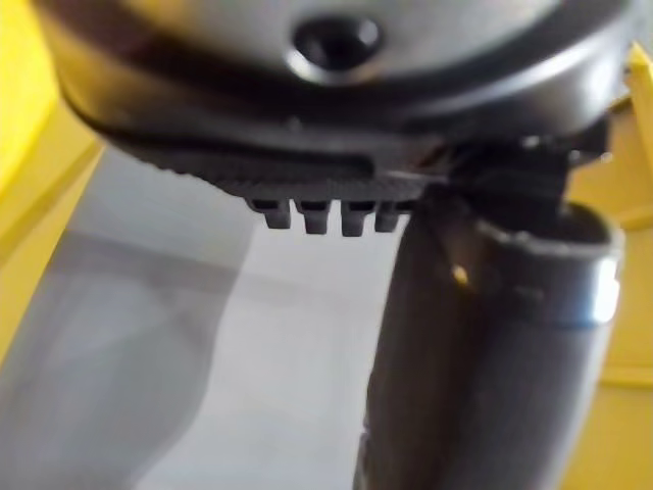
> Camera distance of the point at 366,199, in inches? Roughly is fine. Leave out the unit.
3
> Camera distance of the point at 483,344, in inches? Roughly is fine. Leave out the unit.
2
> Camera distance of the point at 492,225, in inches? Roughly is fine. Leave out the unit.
2
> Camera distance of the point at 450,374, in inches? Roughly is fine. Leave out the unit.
2
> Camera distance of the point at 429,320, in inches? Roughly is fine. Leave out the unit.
2
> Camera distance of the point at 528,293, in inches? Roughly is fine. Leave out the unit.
2
